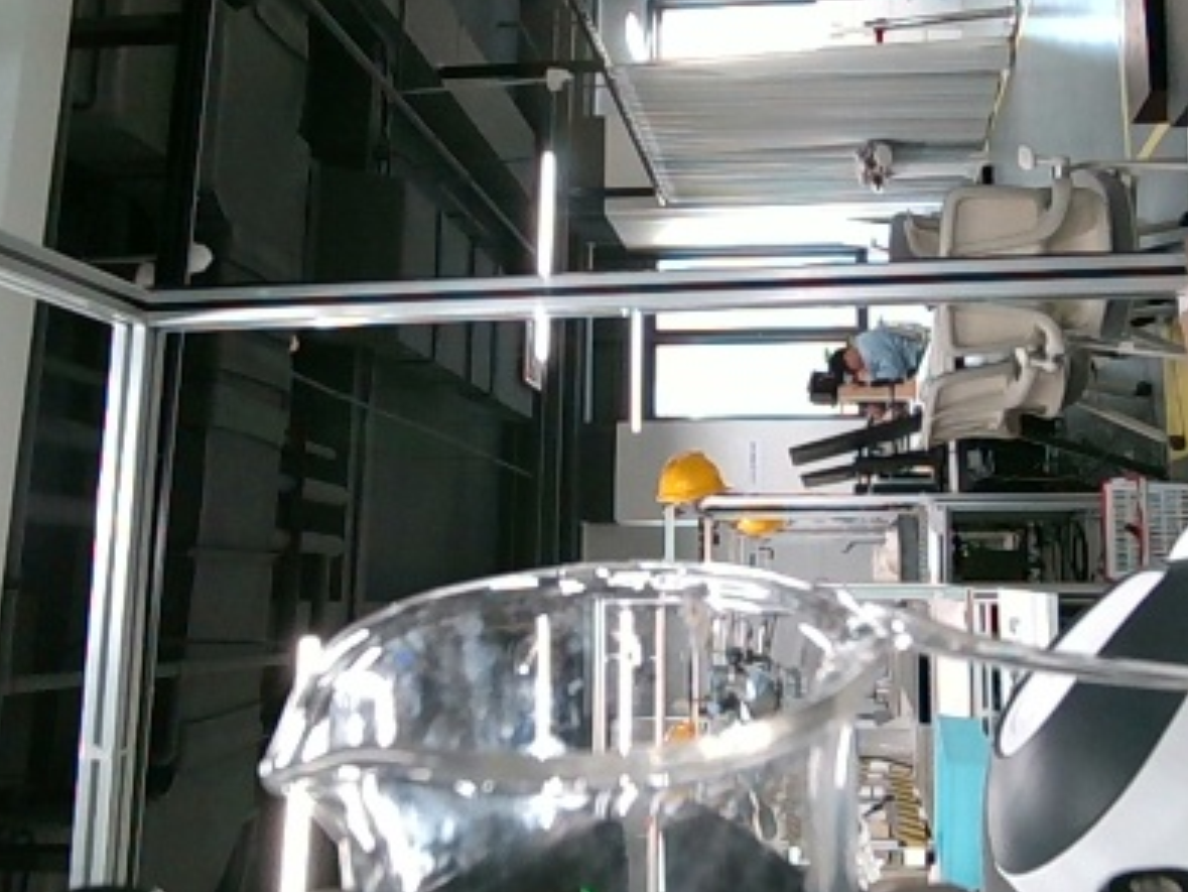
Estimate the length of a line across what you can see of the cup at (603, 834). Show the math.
True size: about 4.7 cm
Edges: (334, 834), (860, 834)
Size in pixels = 860 - 334 = 526 px
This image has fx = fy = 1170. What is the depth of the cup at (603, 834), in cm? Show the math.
Distance from the camera = focal length * true size / size in pixels = 1170 * 4.7 / 526 = 10.5 cm
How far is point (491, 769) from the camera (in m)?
0.099
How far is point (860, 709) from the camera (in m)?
0.112
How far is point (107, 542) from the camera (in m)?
1.224
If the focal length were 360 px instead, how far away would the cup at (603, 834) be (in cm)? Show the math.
Distance from the camera = focal length * true size / size in pixels = 360 * 4.7 / 526 = 3.2 cm
